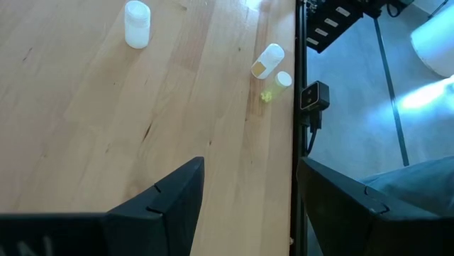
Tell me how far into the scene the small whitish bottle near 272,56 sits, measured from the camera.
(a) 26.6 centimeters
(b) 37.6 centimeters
(b) 37.6 centimeters
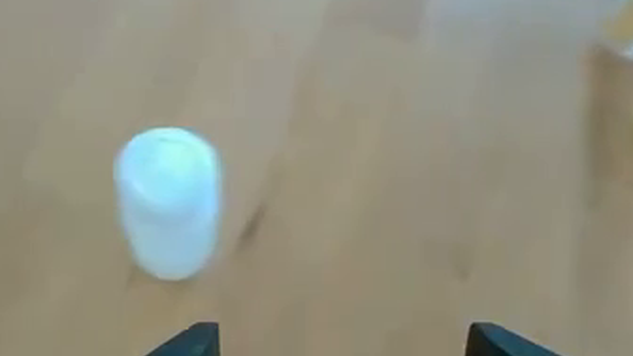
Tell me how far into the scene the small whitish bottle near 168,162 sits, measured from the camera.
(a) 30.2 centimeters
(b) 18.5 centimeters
(b) 18.5 centimeters
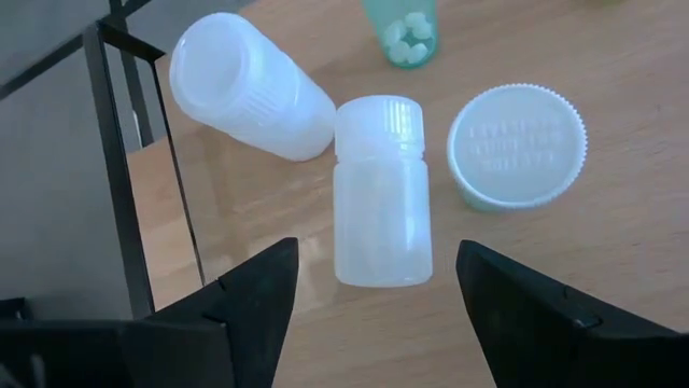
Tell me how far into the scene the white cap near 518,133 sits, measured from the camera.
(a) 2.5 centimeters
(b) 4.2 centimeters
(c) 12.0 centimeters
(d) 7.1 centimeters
(d) 7.1 centimeters
